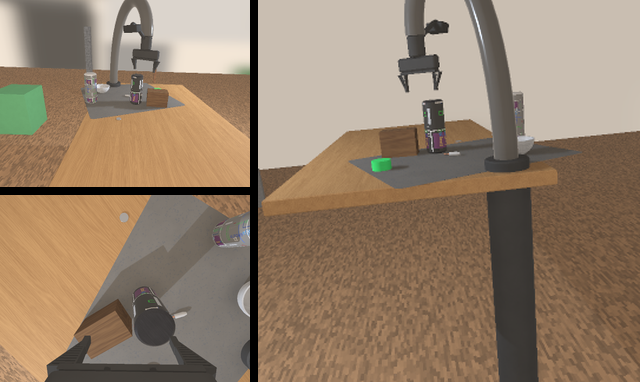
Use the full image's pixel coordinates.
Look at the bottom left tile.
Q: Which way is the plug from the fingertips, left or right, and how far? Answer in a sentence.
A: Taken left-right from the claw, the plug is located 109 millimetres to the right.
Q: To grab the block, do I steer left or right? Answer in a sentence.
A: With respect to the fingers, the block is located on the left.
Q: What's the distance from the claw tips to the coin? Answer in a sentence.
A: The coin sits 228 millimetres from the gripper's fingertips.
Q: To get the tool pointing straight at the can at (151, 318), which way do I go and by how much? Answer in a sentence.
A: Along its own axes, the gripper should go toward the can at (151, 318) by 27 millimetres to the right and 14 millimetres up.
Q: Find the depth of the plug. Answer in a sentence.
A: The estimated depth of the plug from the camera is 305 millimetres.
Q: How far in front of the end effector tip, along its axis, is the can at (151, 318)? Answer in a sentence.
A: The remaining forward travel before the fingers are even with the can at (151, 318) is 23 millimetres.
